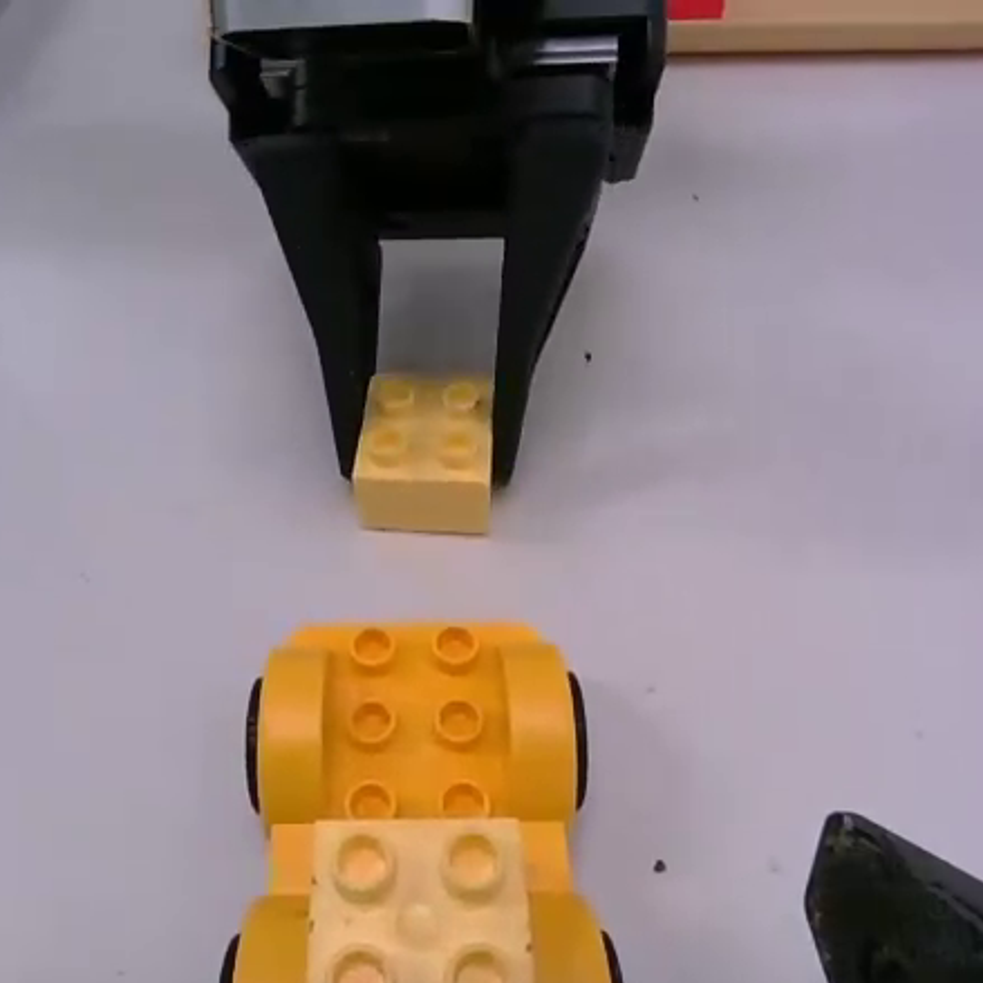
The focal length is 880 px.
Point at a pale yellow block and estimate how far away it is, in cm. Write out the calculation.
Position in the image: (417, 941)
Edge pixels: (307, 947), (529, 947)
Size in the image = 529 - 307 = 222 px
Actual size ≈ 3.1 cm
Distance from the camera = focal length × actual size / size in the image = 880 × 3.1 / 222 = 12.3 cm
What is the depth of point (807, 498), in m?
0.22
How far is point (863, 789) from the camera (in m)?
0.17
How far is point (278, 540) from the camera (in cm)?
21.6
